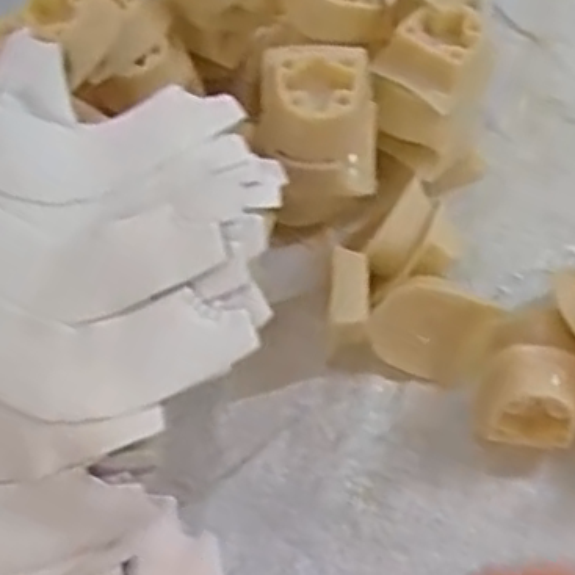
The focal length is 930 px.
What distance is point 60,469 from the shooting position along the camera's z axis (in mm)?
303

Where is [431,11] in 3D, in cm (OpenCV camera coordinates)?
(5.7, -10.9, 37.1)

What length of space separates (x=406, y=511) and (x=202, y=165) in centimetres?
14.7

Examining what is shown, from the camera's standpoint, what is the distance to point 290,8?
38.5cm

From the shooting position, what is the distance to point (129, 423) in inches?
11.65

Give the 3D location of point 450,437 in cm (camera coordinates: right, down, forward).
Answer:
(6.3, 5.8, 35.6)

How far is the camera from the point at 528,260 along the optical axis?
1.286 ft

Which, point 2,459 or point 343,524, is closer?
point 2,459

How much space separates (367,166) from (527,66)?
0.146m

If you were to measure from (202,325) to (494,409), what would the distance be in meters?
0.110

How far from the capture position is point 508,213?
0.407 metres

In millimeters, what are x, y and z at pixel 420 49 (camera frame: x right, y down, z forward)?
(51, -91, 358)

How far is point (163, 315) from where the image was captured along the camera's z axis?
0.299 meters

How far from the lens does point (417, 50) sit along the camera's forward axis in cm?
35.8

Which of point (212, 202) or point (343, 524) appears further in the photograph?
point (343, 524)

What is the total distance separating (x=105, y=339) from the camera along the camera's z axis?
0.987 ft

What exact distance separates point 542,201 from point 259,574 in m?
0.200

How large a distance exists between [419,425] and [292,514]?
6.0cm

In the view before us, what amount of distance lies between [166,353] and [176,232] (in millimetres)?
39

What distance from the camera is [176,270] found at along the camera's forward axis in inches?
11.80
